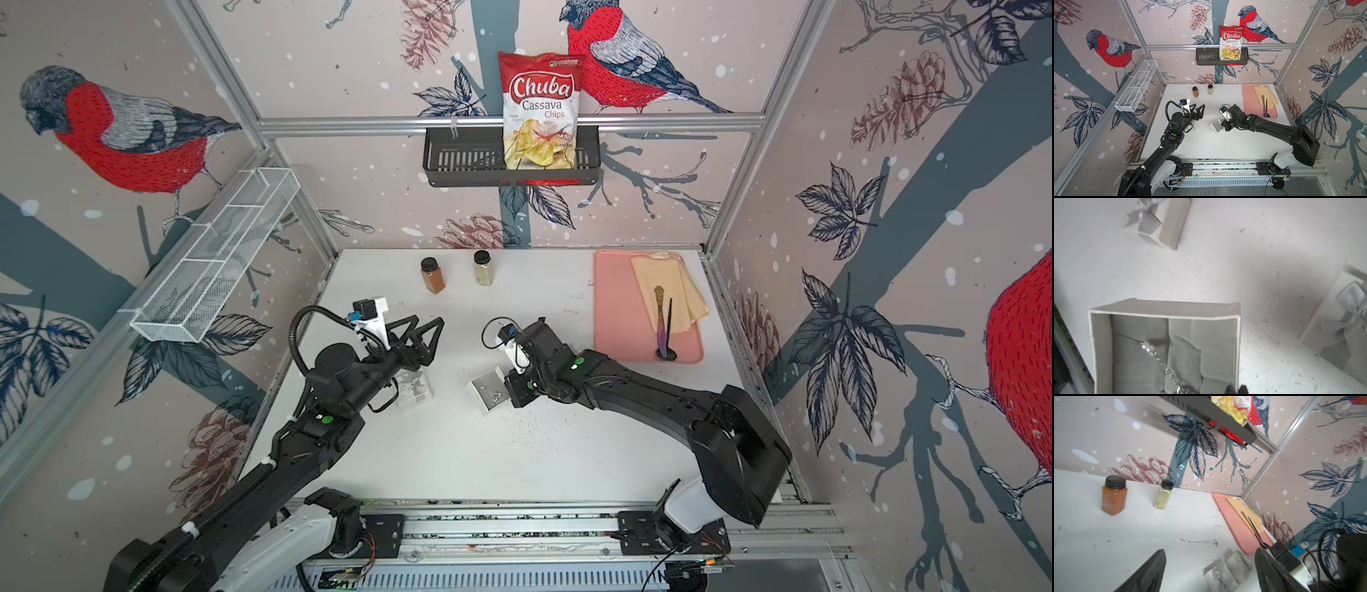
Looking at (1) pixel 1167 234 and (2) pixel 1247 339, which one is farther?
(1) pixel 1167 234

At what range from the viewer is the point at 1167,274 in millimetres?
264

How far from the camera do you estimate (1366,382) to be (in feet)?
0.422

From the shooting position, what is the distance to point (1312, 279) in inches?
7.10

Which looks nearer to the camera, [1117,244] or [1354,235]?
[1354,235]

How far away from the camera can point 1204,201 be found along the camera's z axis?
0.843ft

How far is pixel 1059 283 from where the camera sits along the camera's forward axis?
36.2 cm

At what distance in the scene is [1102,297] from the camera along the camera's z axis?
1.018 feet

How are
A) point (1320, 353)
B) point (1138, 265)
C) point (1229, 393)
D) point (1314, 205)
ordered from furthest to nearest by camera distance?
point (1138, 265) → point (1314, 205) → point (1320, 353) → point (1229, 393)

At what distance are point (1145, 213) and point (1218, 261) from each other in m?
0.107

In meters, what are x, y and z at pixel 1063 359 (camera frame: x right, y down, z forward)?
(-0.228, 0.092, 0.325)

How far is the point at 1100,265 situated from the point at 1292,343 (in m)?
0.315

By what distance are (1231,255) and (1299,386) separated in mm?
155

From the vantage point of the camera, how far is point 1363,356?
12.9 cm

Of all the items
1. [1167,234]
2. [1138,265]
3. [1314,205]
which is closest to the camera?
[1314,205]

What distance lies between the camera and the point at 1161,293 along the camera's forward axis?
26.3cm

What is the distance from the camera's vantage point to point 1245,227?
0.733 ft

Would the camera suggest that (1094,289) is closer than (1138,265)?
No

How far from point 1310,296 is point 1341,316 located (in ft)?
0.127

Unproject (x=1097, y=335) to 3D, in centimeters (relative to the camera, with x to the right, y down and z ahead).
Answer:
(-5.7, 1.8, 10.2)

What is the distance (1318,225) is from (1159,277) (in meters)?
0.214

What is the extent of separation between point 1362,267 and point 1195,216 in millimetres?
214

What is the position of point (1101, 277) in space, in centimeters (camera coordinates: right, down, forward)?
(-17.1, -2.9, 31.9)
